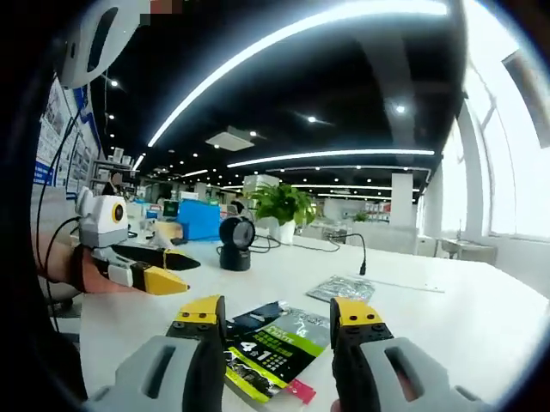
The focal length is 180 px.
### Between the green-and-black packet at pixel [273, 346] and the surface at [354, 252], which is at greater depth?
the surface at [354, 252]

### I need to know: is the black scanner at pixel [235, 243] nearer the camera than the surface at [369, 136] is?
yes

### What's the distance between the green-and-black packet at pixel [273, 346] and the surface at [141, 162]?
7.67 m

